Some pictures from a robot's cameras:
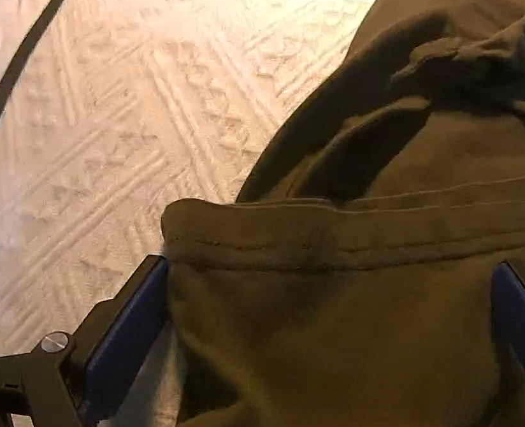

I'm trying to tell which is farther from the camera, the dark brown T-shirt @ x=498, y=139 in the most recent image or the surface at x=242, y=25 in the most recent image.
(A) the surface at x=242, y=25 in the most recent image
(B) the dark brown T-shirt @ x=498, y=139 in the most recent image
(A) the surface at x=242, y=25 in the most recent image
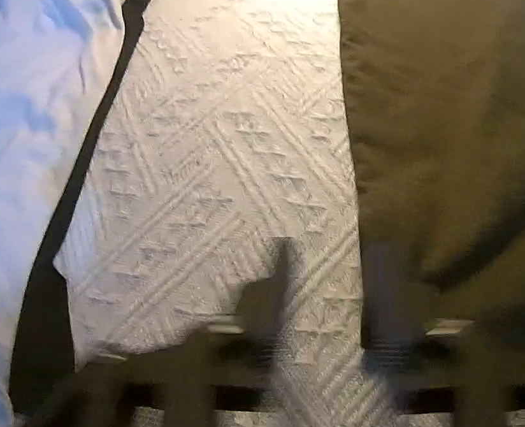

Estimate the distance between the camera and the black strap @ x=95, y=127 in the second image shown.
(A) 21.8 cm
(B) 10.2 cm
(A) 21.8 cm
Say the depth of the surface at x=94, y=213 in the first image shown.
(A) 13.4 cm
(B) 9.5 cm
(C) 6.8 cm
(A) 13.4 cm
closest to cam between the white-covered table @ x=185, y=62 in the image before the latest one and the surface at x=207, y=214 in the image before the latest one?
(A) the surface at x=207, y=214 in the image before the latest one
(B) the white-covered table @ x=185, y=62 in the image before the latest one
(A) the surface at x=207, y=214 in the image before the latest one
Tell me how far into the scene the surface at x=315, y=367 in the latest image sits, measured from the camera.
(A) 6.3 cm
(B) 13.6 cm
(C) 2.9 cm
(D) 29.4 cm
(B) 13.6 cm
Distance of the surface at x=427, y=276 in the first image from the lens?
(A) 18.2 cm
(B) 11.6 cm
(B) 11.6 cm
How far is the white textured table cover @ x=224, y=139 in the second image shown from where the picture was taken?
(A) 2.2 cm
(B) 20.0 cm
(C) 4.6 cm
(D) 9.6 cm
(B) 20.0 cm
